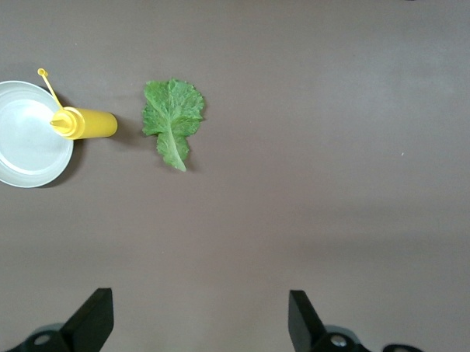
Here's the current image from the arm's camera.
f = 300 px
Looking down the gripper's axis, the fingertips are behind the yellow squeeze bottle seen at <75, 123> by 28.7cm.
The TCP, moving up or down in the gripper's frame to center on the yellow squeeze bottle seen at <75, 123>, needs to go 12.0cm up.
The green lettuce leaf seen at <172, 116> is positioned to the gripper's left.
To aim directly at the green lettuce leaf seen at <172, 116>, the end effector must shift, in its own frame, up.
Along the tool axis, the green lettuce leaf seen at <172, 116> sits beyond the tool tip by 40.8cm.
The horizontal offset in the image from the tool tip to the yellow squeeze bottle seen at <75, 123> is 20.1cm to the left.
